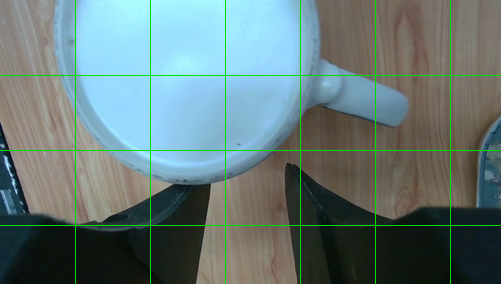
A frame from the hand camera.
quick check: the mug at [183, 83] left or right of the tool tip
left
